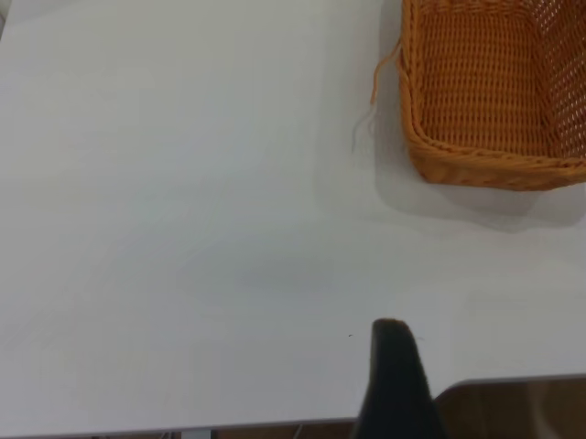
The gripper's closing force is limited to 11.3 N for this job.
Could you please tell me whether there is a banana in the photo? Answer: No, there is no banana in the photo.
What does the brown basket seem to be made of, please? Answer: Woven wicker or rattan
distance camera the brown basket at (494,169) Answer: 46.0 centimeters
please estimate depth for the spot at pixel (362,285) Answer: 47.9 centimeters
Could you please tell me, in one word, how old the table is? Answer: Unknown
Distance of the spot at pixel (472,341) from the lens? Answer: 45.8 centimeters
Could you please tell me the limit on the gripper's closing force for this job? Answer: The gripper's closing force is limited to 11.3 N.
